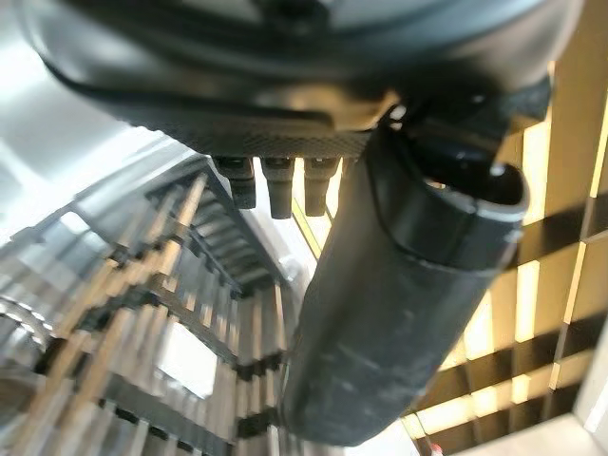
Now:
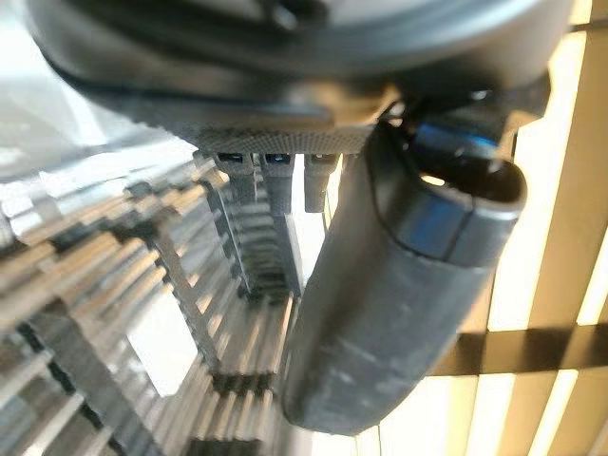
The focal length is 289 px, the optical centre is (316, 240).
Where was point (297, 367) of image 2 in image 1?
on the gripper
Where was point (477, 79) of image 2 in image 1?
on the gripper
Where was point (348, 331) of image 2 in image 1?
on the gripper
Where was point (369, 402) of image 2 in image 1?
on the gripper
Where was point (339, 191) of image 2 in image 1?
on the gripper
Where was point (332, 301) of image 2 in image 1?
on the gripper
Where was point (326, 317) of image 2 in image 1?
on the gripper
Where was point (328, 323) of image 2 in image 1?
on the gripper
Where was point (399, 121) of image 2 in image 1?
on the gripper
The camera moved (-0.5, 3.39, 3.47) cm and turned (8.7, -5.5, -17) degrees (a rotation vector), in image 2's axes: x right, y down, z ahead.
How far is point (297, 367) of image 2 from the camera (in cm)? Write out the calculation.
In image 1: it moves with the camera, so can't triangulate
Depth by eye ≈ 7.5 cm
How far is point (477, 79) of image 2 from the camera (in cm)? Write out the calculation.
In image 1: it moves with the camera, so can't triangulate
Depth by eye ≈ 4.8 cm
